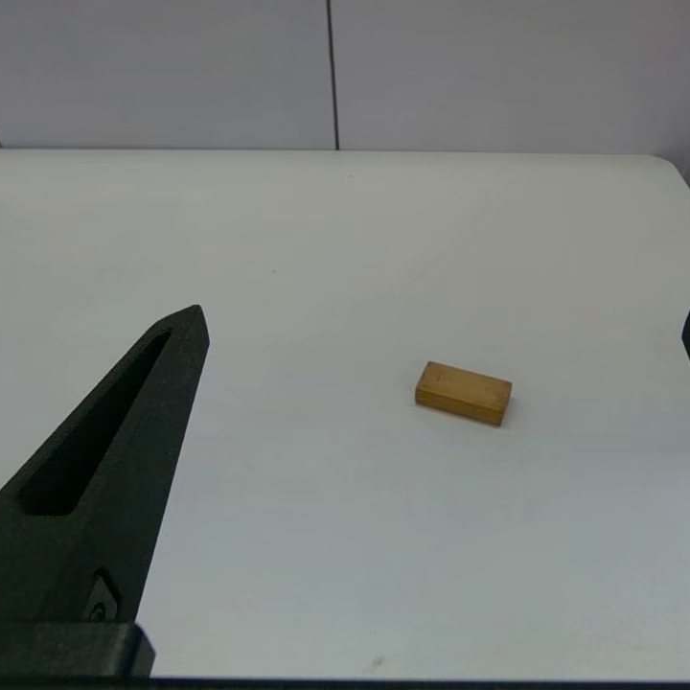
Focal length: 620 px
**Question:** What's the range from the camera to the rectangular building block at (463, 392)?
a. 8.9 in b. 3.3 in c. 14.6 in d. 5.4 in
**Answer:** c

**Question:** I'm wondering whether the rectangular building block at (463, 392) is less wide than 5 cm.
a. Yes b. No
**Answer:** a

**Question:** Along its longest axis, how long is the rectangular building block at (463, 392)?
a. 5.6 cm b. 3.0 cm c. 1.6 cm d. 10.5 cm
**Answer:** a

